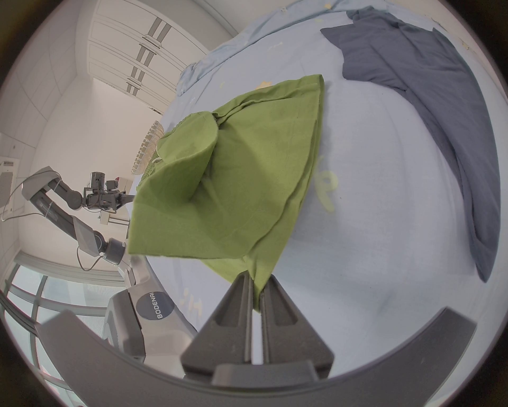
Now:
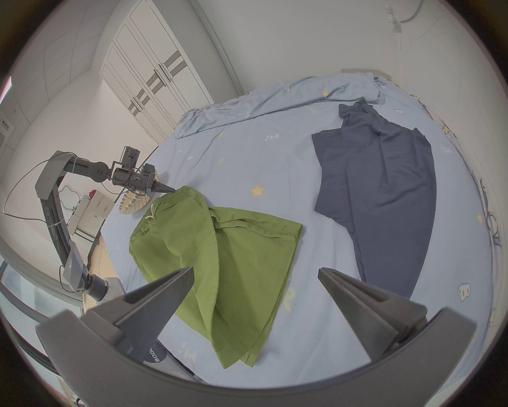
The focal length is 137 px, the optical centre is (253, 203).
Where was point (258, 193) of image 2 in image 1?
[266, 85]
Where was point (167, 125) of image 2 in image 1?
[169, 92]
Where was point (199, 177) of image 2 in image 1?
[201, 107]
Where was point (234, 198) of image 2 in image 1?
hidden
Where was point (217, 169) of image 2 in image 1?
[219, 91]
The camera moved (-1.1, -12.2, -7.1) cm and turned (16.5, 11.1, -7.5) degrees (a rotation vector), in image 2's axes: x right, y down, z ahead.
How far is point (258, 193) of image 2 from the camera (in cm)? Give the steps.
Same point in image 1: (266, 85)
Lens distortion: too large to triangulate
Depth ~ 33.0 cm
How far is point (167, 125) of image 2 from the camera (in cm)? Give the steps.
Same point in image 1: (169, 92)
Lens distortion: too large to triangulate
Depth ~ 154.9 cm
